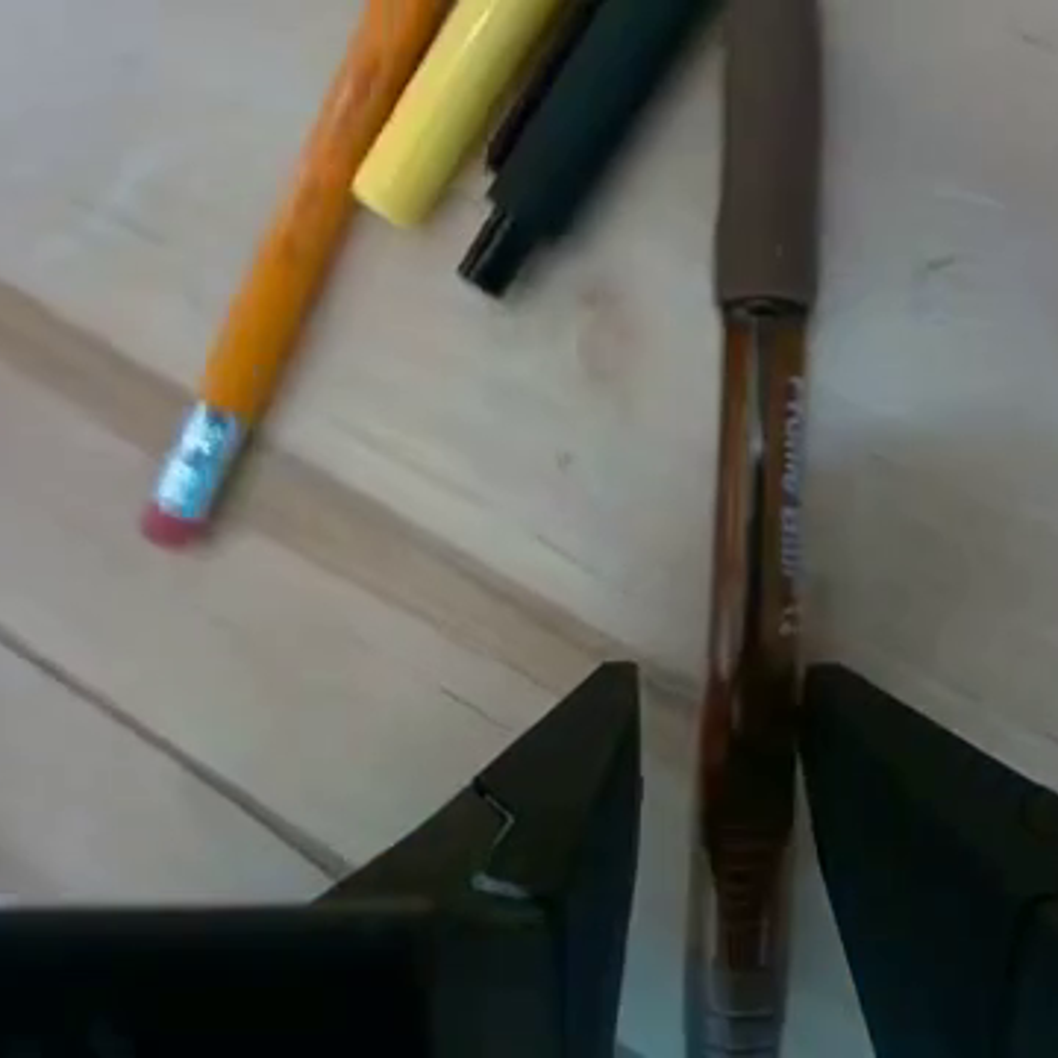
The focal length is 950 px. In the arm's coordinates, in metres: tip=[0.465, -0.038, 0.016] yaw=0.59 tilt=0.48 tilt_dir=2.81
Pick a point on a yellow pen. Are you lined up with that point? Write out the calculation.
Yellow pen: pixel (459, 107)
Going straight down, the gripper lands at: (725, 703)
Offset right in the image ≈ -0.030 m
Offset up in the image ≈ 0.069 m
Image right, in the arm's axes = (cos(yaw), sin(yaw)) = (cos(0.59), sin(0.59)) = (0.831, 0.556)
Image up, in the arm's axes = (-sin(yaw), cos(yaw)) = (-0.556, 0.831)
Move = offset right × image right + offset up × image up = -0.030 × (0.831, 0.556) + 0.069 × (-0.556, 0.831) = (-0.063, 0.041) m
Goal = tip + move = (0.465, -0.038) + (-0.063, 0.041) = (0.402, 0.003) m
Distance to move = √((-0.063)² + 0.041²) = 0.075 m
Lined up (within 0.02 m)? 0.075 ≥ 0.02, so no
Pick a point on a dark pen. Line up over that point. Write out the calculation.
Dark pen: pixel (583, 133)
Going straight down, the gripper lands at: (725, 703)
Offset right in the image ≈ -0.014 m
Offset up in the image ≈ 0.065 m
Image right, in the arm's axes = (cos(yaw), sin(yaw)) = (cos(0.59), sin(0.59)) = (0.831, 0.556)
Image up, in the arm's axes = (-sin(yaw), cos(yaw)) = (-0.556, 0.831)
Move = offset right × image right + offset up × image up = -0.014 × (0.831, 0.556) + 0.065 × (-0.556, 0.831) = (-0.048, 0.046) m
Goal = tip + move = (0.465, -0.038) + (-0.048, 0.046) = (0.417, 0.008) m
Distance to move = √((-0.048)² + 0.046²) = 0.066 m
Lined up before the move (within 0.02 m)? 0.066 ≥ 0.02, so no
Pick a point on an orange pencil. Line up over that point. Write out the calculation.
Orange pencil: pixel (292, 251)
Going straight down, the gripper lands at: (725, 703)
Offset right in the image ≈ -0.052 m
Offset up in the image ≈ 0.054 m
Image right, in the arm's axes = (cos(yaw), sin(yaw)) = (cos(0.59), sin(0.59)) = (0.831, 0.556)
Image up, in the arm's axes = (-sin(yaw), cos(yaw)) = (-0.556, 0.831)
Move = offset right × image right + offset up × image up = -0.052 × (0.831, 0.556) + 0.054 × (-0.556, 0.831) = (-0.073, 0.016) m
Goal = tip + move = (0.465, -0.038) + (-0.073, 0.016) = (0.392, -0.022) m
Distance to move = √((-0.073)² + 0.016²) = 0.075 m
Lined up before the move (within 0.02 m)? 0.075 ≥ 0.02, so no
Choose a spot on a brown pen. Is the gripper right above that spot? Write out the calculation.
Brown pen: pixel (759, 504)
Going straight down, the gripper lands at: (725, 703)
Offset right in the image ≈ 0.005 m
Offset up in the image ≈ 0.022 m
Image right, in the arm's axes = (cos(yaw), sin(yaw)) = (cos(0.59), sin(0.59)) = (0.831, 0.556)
Image up, in the arm's axes = (-sin(yaw), cos(yaw)) = (-0.556, 0.831)
Move = offset right × image right + offset up × image up = 0.005 × (0.831, 0.556) + 0.022 × (-0.556, 0.831) = (-0.008, 0.021) m
Goal = tip + move = (0.465, -0.038) + (-0.008, 0.021) = (0.457, -0.017) m
Distance to move = √((-0.008)² + 0.021²) = 0.022 m
Lined up (within 0.02 m)? 0.022 ≥ 0.02, so no
